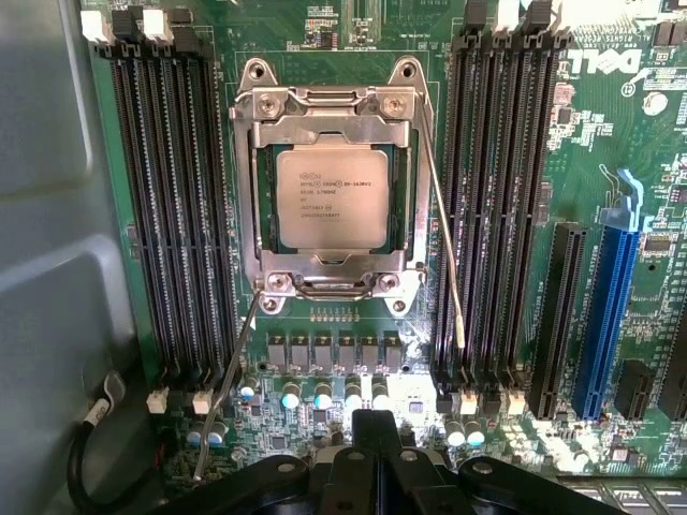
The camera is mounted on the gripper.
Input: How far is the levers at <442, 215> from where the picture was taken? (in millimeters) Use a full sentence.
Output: Measured from the camera, the levers at <442, 215> are 169 millimeters away.
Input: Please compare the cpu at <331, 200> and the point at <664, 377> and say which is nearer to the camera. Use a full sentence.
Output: From the camera's viewpoint, the closer of the cpu at <331, 200> and the point at <664, 377> is the cpu at <331, 200>.
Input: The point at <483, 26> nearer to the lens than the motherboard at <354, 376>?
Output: Yes
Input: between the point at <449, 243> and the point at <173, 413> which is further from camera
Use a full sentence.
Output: When the point at <449, 243> and the point at <173, 413> are compared by camera distance, the farther is the point at <173, 413>.
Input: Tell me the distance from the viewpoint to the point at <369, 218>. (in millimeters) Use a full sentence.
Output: From the lens, the point at <369, 218> is about 166 millimeters away.
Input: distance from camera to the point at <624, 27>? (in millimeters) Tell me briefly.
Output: The point at <624, 27> is at a depth of 150 millimeters.
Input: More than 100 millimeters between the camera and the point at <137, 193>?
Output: Yes
